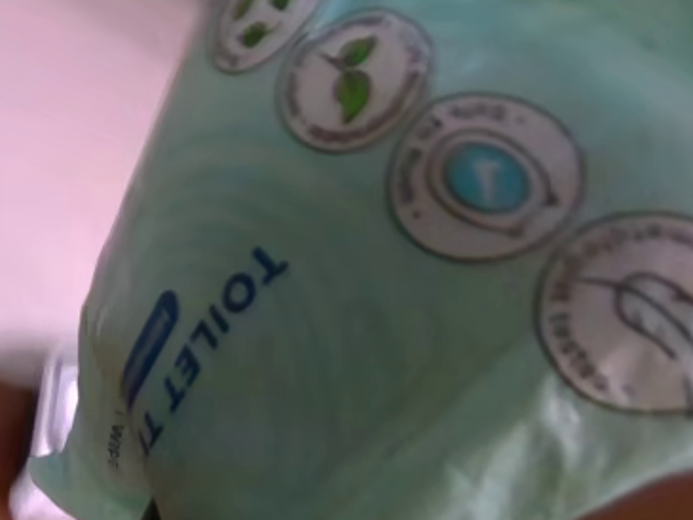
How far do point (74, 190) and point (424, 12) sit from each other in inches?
16.41

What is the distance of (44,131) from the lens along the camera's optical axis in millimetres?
389

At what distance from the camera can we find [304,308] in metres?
0.065

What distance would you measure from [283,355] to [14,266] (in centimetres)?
47.4

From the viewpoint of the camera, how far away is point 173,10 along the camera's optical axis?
367 mm

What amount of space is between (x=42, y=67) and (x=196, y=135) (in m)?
0.350

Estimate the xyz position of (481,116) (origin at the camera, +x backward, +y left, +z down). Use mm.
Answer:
(-65, -13, -14)

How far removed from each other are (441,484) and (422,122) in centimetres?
3.6

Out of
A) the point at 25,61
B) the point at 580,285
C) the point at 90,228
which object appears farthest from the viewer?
the point at 90,228

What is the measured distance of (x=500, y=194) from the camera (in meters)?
0.064

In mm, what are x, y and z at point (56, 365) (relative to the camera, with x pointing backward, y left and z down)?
(-494, 249, 90)

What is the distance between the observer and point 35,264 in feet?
1.529

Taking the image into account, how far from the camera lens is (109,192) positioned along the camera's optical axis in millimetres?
440

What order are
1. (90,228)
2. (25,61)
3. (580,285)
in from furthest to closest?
(90,228)
(25,61)
(580,285)

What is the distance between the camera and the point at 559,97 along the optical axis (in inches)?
2.57

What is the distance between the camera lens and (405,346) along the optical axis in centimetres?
6.2

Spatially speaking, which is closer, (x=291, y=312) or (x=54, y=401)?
(x=291, y=312)

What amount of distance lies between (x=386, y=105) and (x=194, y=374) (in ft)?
0.117

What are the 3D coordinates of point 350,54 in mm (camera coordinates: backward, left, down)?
(-68, 0, -22)

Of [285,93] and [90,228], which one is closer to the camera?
[285,93]

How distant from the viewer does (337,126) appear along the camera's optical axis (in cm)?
6.7

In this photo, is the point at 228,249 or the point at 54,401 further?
the point at 54,401

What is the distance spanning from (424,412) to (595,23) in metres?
0.043
